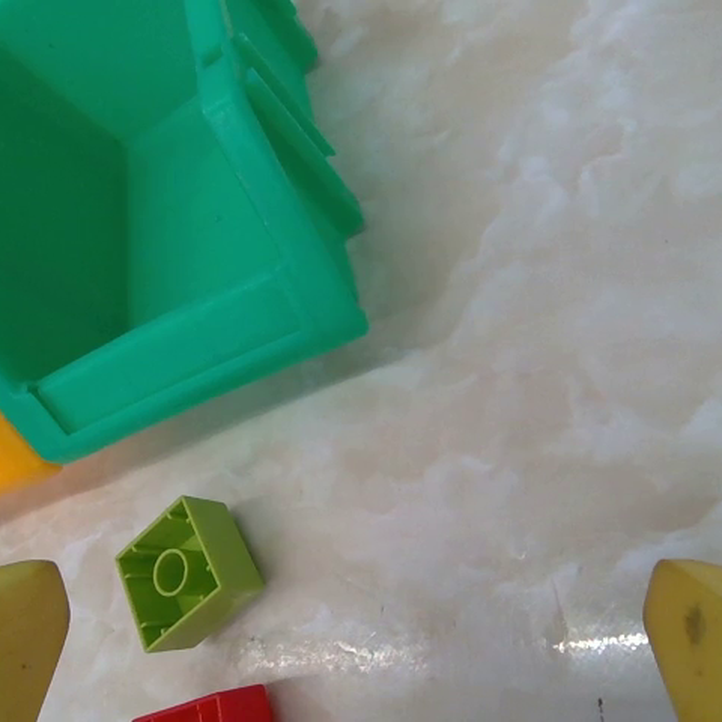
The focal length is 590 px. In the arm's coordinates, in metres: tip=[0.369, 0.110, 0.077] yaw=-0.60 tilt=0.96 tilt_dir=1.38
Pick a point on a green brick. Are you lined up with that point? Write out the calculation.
Green brick: at (190, 572)
Going straight down, the gripper lands at: (490, 599)
Offset right in the picture ~ -0.079 m
Offset up in the picture ~ 0.009 m
Picture right, in the arm's axes = (cos(yaw), sin(yaw)) = (cos(-0.60), sin(-0.60)) = (0.825, -0.565)
Picture up, in the arm's axes = (-sin(yaw), cos(yaw)) = (0.565, 0.825)
Move = offset right * picture right + offset up * picture up = -0.079 * (0.825, -0.565) + 0.009 * (0.565, 0.825) = (-0.060, 0.052) m
Target = tip + move = (0.369, 0.110) + (-0.060, 0.052) = (0.309, 0.162) m
Distance to move = sqrt((-0.060)**2 + 0.052**2) = 0.079 m
Lined up (within 0.02 m)? 0.079 >= 0.02, so no
